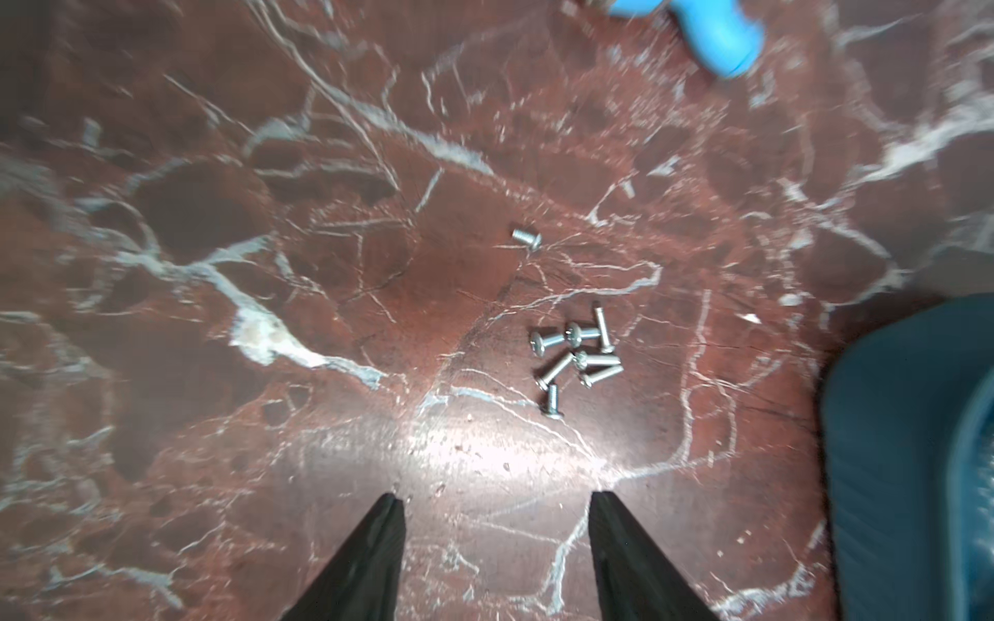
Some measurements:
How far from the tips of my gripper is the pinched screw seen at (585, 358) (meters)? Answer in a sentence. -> The Euclidean distance from the gripper fingertips to the pinched screw seen at (585, 358) is 0.094 meters.
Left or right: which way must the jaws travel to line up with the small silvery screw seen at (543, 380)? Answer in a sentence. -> The lateral correction needed for the small silvery screw seen at (543, 380) is to the right.
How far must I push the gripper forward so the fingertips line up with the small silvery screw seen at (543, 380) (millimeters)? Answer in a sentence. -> The remaining forward travel before the fingers are even with the small silvery screw seen at (543, 380) is 77 millimeters.
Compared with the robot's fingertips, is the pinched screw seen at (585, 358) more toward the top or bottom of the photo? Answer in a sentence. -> The pinched screw seen at (585, 358) is closer to the top edge than the robot's fingertips.
